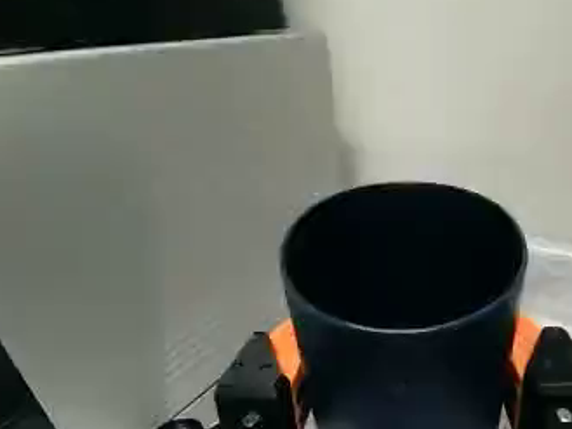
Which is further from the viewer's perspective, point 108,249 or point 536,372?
point 108,249

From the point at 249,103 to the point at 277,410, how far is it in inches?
12.50

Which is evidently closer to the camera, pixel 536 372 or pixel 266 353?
pixel 536 372

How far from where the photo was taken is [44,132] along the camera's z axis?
298 millimetres

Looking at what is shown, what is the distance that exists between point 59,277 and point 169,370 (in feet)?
0.41

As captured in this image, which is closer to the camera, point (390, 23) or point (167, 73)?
point (167, 73)

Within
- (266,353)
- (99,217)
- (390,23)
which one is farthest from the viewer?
(390,23)

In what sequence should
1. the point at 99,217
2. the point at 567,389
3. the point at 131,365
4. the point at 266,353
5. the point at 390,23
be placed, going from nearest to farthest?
the point at 567,389
the point at 266,353
the point at 99,217
the point at 131,365
the point at 390,23

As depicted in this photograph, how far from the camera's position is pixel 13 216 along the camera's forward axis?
0.962 ft

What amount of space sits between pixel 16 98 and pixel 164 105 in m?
0.09

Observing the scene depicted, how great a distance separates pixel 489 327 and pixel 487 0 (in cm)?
41.1

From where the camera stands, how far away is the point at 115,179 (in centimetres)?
33.1

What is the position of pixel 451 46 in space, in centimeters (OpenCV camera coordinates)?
(17.5, -18.3, 42.7)

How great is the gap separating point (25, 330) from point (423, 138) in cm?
40.7

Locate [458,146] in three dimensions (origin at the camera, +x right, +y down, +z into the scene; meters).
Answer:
(0.199, -0.081, 0.461)

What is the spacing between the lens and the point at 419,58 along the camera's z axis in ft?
1.50

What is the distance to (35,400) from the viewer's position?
319mm

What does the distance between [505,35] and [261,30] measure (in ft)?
0.79

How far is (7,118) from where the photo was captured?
0.28 metres

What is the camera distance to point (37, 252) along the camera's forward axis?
0.30 metres

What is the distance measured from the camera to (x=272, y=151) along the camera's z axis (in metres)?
0.43

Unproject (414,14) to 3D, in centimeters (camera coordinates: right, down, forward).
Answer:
(13.9, -21.9, 44.5)

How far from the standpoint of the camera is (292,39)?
42.3cm
